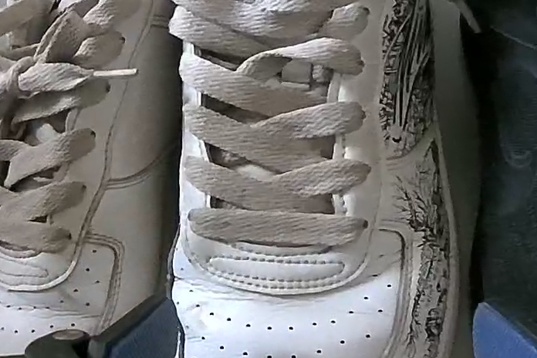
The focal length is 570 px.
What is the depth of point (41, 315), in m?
0.19
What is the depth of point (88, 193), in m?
0.19
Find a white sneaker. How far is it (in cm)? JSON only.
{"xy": [317, 242], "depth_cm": 18.2}
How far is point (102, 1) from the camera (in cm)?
18.1
